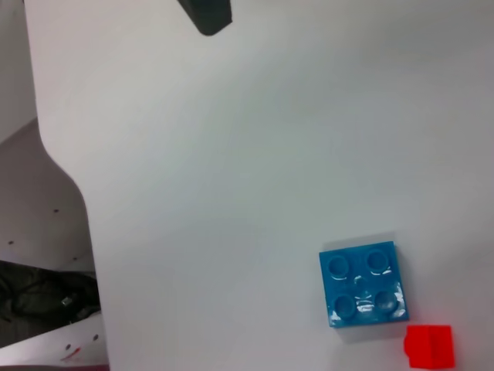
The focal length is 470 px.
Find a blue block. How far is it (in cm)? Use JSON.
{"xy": [364, 293], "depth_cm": 18.9}
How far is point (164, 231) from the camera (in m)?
0.238
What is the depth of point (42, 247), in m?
0.790
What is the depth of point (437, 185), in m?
0.198
